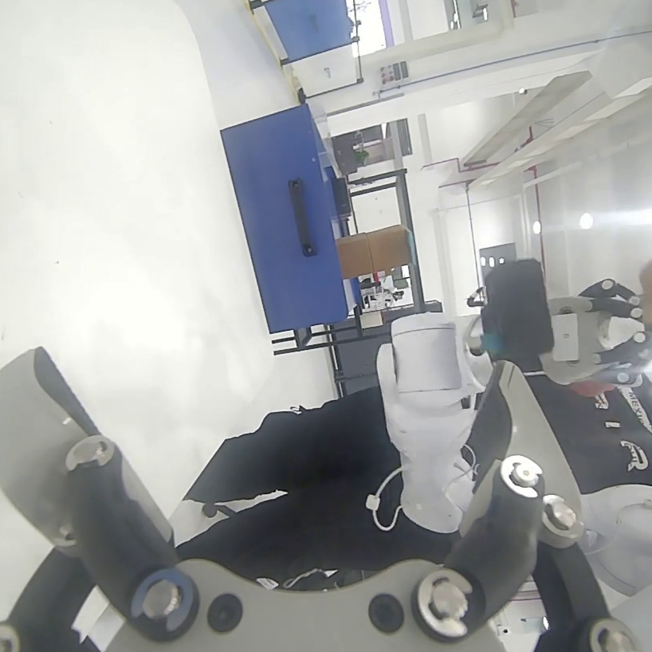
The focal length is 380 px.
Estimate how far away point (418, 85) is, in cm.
539.6
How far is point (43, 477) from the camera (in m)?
0.08
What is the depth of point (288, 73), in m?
5.08
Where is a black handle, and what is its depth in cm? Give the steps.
Pixel: (296, 195)
Edges: (293, 179), (309, 255)
Apparent size = sqrt((309 - 293)^2 + (255 - 179)^2) = 78 px
True size ≈ 13.9 cm
Distance from the camera = focal length * true size / apparent size = 380 * 13.9 / 78 = 67.7 cm
